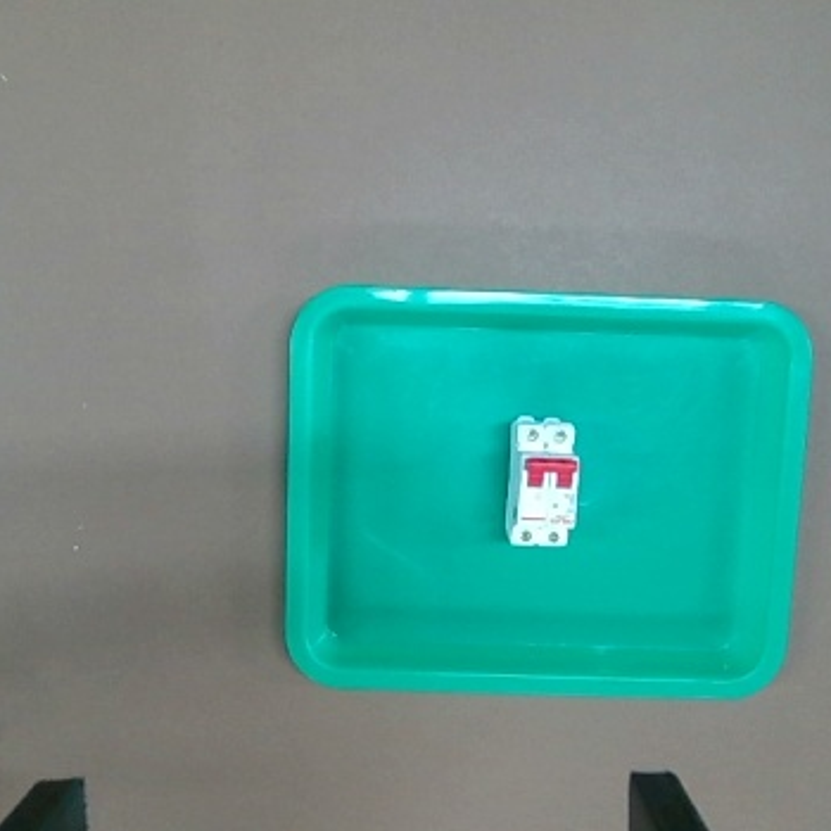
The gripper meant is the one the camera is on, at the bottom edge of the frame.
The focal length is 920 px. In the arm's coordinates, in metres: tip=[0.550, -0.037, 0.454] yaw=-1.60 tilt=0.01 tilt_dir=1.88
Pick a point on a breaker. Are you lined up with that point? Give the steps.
Breaker: pixel (549, 485)
Where the gripper would land: (405, 463)
Gap right in the image ≈ 0.088 m
Gap up in the image ≈ -0.006 m
Image right, in the arm's axes = (cos(yaw), sin(yaw)) = (cos(-1.60), sin(-1.60)) = (-0.029, -1.000)
Image up, in the arm's axes = (-sin(yaw), cos(yaw)) = (1.000, -0.029)
Move = gap right × image right + gap up × image up = 0.088 × (-0.029, -1.000) + (-0.006) × (1.000, -0.029) = (-0.009, -0.088) m
Target = tip + move = (0.550, -0.037) + (-0.009, -0.088) = (0.541, -0.125) m
Length of the move = √((-0.009)² + (-0.088)²) = 0.088 m
Lined up (within 0.02 m)? 0.088 ≥ 0.02, so no
